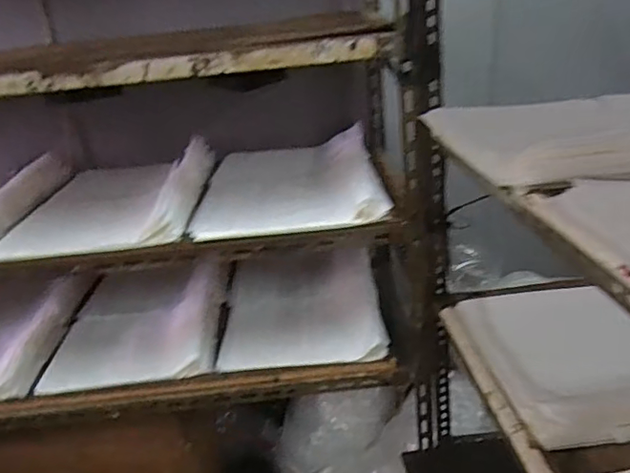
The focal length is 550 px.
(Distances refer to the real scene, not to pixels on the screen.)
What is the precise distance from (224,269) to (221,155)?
1.017 ft

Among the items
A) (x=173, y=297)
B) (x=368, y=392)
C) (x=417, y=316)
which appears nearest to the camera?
(x=417, y=316)

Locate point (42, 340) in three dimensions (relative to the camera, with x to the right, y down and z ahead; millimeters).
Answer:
(-624, 239, 1261)

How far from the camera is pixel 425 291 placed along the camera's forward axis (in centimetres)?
108.7

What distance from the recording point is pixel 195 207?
112.0 cm

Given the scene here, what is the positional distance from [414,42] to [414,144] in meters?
0.165

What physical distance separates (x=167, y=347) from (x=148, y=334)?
0.090m

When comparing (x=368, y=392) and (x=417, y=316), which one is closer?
(x=417, y=316)

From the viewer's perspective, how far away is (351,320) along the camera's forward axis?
1216 millimetres

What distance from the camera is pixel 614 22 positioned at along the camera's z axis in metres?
1.469

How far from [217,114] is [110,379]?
27.39 inches

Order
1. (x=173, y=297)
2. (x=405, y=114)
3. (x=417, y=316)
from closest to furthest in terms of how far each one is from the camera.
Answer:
1. (x=405, y=114)
2. (x=417, y=316)
3. (x=173, y=297)

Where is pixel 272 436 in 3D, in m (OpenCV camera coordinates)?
(-0.133, 0.626, 1.725)

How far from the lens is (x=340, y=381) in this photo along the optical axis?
3.782 ft

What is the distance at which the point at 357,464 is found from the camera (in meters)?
1.563

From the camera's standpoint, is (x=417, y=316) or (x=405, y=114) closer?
(x=405, y=114)

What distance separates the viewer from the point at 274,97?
149.5 centimetres

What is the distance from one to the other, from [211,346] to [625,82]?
130.2 centimetres

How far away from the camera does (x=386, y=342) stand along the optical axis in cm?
112.0

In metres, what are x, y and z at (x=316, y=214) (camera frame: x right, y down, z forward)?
(0.003, -0.043, 1.050)

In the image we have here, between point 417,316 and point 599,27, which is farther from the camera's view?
point 599,27

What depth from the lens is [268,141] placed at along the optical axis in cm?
155.1

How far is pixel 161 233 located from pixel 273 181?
1.184ft
